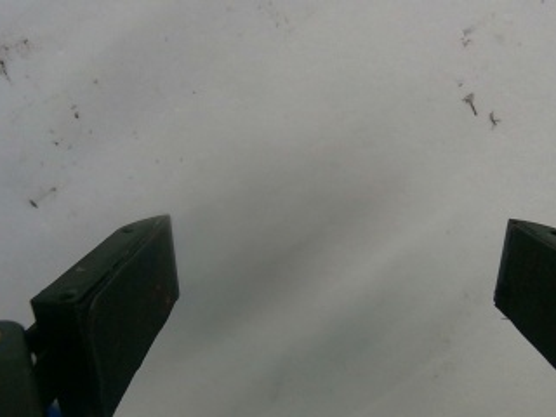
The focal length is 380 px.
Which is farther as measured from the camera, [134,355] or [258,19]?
[258,19]

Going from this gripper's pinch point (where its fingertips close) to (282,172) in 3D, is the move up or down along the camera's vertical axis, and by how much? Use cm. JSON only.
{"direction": "up", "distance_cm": 1.9}

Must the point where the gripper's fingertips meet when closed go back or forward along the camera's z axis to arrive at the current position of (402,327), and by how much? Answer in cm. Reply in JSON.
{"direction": "forward", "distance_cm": 3.1}

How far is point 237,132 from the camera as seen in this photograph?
0.11 meters

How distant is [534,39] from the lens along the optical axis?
0.380ft

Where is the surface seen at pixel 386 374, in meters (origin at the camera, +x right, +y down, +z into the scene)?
(0.044, 0.067, 0.149)

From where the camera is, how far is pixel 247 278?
0.13 metres

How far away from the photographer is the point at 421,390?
0.507 ft

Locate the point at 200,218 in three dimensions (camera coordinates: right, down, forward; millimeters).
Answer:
(-24, 3, 120)

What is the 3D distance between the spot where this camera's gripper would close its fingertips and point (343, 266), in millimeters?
24

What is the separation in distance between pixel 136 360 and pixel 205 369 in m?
0.07

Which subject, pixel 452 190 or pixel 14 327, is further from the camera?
pixel 452 190

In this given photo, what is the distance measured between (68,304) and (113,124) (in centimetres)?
6.5

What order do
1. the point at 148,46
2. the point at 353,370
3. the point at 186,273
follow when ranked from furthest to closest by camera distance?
1. the point at 353,370
2. the point at 186,273
3. the point at 148,46

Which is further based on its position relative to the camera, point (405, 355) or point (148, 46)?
point (405, 355)

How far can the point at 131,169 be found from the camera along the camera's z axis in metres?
0.11

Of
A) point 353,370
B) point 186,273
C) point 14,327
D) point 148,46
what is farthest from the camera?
point 353,370

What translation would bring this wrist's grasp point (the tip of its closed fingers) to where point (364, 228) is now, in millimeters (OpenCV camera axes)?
(14, -1, 16)

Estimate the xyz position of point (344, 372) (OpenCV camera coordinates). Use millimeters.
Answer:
(26, 64, 146)

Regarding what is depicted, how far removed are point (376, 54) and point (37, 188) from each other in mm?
106

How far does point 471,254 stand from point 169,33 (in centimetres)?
12.6

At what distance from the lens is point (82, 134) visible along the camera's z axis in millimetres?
109

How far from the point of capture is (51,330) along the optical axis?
60 millimetres

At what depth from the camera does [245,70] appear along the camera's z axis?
0.11 m

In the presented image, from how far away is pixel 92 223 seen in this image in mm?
116

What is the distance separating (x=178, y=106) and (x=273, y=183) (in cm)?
3.6
